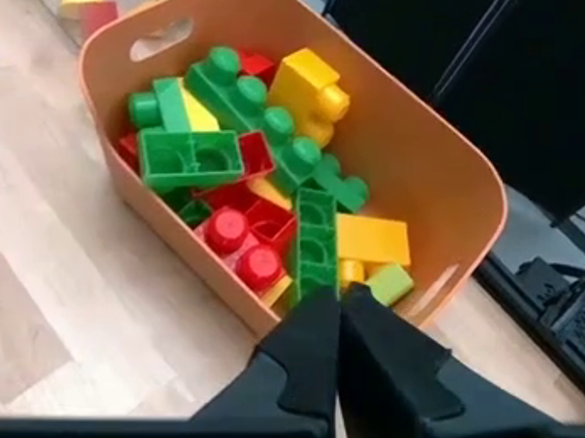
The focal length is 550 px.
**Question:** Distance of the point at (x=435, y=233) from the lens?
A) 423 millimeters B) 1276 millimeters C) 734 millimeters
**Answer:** A

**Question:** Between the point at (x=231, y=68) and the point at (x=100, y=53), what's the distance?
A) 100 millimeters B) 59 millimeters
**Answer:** A

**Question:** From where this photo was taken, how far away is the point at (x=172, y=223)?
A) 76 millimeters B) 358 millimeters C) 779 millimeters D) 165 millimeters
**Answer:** B

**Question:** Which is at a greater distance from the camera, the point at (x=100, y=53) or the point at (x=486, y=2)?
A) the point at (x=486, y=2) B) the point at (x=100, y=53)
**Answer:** A

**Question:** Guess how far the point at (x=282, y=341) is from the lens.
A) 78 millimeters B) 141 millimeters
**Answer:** A

